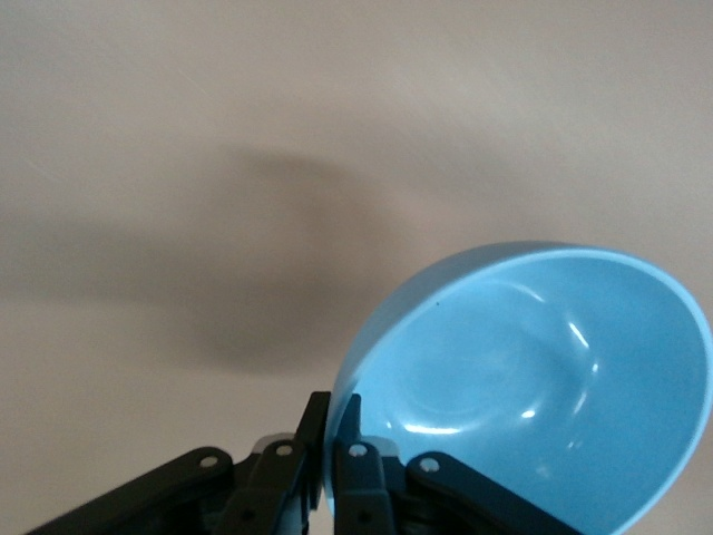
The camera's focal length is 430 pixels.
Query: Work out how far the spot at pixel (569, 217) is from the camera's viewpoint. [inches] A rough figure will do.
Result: Somewhere near 11 in.
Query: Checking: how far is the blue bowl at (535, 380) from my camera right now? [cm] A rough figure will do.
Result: It's roughly 19 cm from the lens.
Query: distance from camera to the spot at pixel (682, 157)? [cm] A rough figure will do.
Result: About 28 cm from the camera.
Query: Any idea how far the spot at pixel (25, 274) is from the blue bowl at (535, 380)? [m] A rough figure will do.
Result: ~0.25 m
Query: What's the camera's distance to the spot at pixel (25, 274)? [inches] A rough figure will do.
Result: Roughly 9 in from the viewpoint.
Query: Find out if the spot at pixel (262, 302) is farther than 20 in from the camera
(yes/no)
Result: no
